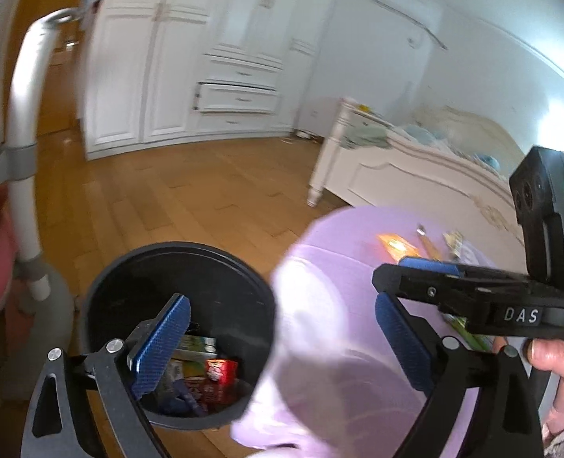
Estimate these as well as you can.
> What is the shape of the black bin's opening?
The opening of the black bin is round.
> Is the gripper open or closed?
The gripper is open.
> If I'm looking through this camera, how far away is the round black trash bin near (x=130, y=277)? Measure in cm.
32.0 centimeters.
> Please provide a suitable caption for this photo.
A hand-held gripper is positioned near a covered table and a black bin in a bedroom.
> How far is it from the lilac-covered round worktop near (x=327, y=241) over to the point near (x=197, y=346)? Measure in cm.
35.2 centimeters.
